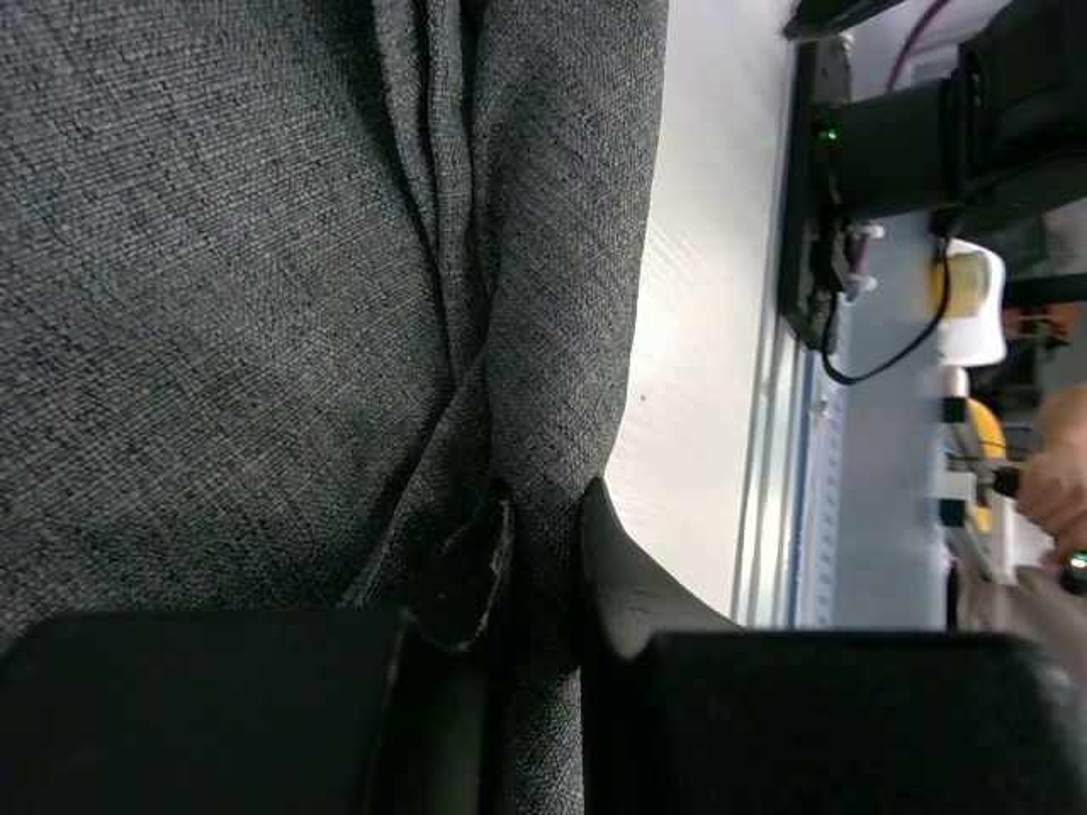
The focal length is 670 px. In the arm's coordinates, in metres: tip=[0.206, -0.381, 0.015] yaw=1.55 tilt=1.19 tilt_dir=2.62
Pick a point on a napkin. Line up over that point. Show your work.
Napkin: pixel (552, 510)
Where the gripper would land: (477, 491)
Gap right in the picture: about -0.008 m, ignoring height (the point only appears right of the landing spot because of the viewpoint)
Gap up in the picture: about -0.003 m
Picture right, in the arm's axes = (cos(yaw), sin(yaw)) = (cos(1.55), sin(1.55)) = (0.021, 1.000)
Picture up, in the arm's axes = (-sin(yaw), cos(yaw)) = (-1.000, 0.021)
Move = gap right * picture right + gap up * picture up = -0.008 * (0.021, 1.000) + (-0.003) * (-1.000, 0.021) = (0.003, -0.008) m
Goal = tip + move = (0.206, -0.381) + (0.003, -0.008) = (0.209, -0.389) m
Distance to move = sqrt(0.003^2 + (-0.008)^2) = 0.009 m
Lined up already (within 0.02 m)? 0.009 < 0.02, so yes
